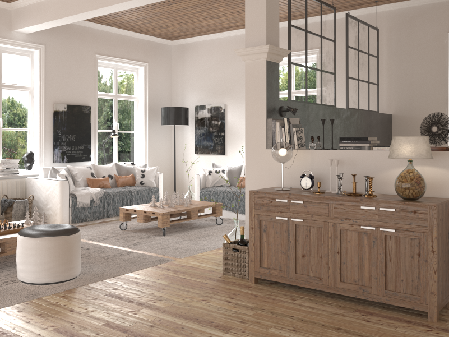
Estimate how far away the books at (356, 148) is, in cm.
401.8
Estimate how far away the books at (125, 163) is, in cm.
881.8
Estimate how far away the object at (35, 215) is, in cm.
501.1
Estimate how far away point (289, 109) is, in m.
4.56
